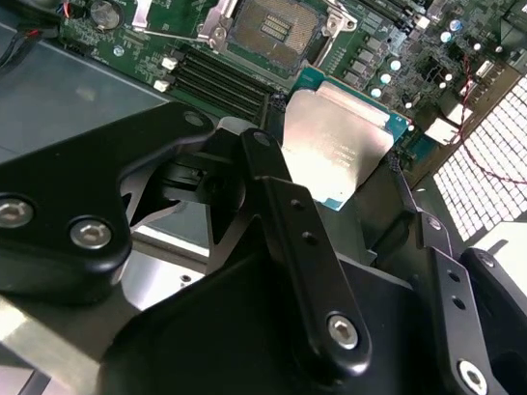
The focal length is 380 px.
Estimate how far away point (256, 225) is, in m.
0.09
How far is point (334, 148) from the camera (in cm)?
15.2
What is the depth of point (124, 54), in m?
0.30
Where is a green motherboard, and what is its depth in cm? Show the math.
Location: (217, 20)
Edges: (62, 28), (502, 28)
Size in the image = 502 - 62 = 440 px
Physical size ~ 33.0 cm
Depth = focal length * physical size / size in the image = 380 * 33.0 / 440 = 28.5 cm
